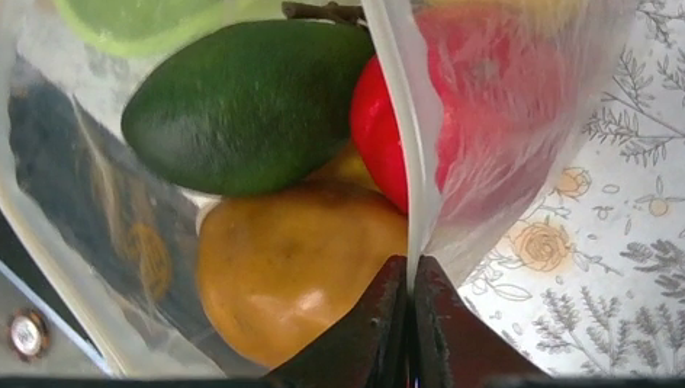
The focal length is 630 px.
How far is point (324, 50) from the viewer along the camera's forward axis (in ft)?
0.701

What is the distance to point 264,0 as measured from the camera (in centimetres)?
23.0

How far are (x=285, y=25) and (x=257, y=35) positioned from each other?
0.039 feet

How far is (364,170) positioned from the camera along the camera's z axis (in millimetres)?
224

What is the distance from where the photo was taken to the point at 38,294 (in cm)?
49.6

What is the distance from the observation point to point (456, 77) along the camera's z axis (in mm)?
174

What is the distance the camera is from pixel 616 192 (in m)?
0.319

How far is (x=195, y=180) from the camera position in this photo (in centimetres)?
21.1

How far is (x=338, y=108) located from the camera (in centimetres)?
21.5

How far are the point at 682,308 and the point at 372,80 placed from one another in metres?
0.220

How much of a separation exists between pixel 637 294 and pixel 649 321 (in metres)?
0.016

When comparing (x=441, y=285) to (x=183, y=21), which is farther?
(x=183, y=21)

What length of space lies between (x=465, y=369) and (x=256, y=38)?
157 mm

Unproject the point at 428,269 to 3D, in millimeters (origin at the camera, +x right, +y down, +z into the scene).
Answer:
(18, 15, 127)

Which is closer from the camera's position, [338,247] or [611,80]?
[338,247]

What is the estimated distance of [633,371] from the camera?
1.047 feet

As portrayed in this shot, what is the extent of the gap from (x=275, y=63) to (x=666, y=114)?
214 millimetres

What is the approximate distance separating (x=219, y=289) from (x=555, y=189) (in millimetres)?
198

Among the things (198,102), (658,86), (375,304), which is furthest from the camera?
(658,86)

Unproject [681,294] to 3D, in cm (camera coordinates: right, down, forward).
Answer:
(17.6, 5.2, 30.7)

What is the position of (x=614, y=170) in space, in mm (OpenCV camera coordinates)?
(144, -12, 318)

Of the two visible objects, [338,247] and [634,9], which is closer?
[338,247]

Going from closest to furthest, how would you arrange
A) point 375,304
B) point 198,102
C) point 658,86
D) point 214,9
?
point 375,304
point 198,102
point 214,9
point 658,86
